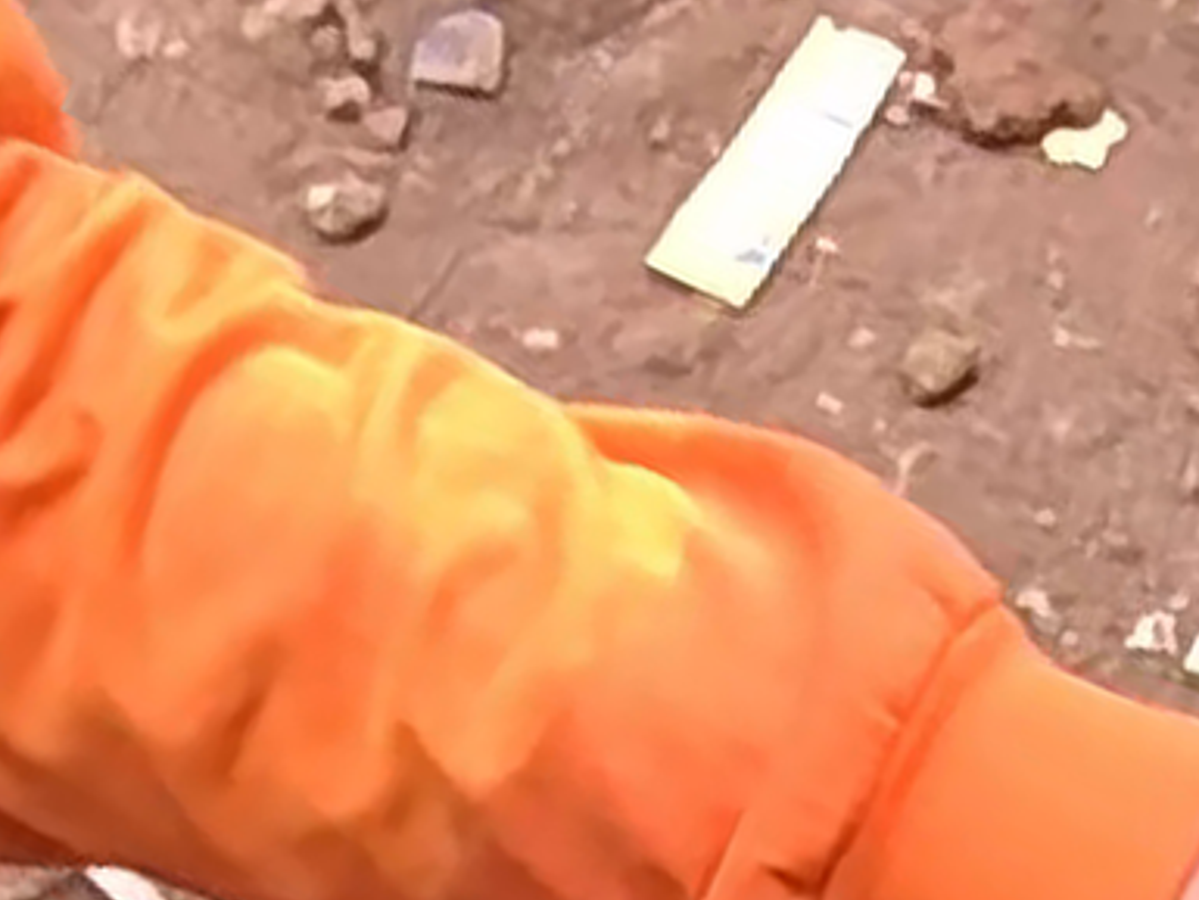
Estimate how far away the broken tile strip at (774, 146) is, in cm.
73.7
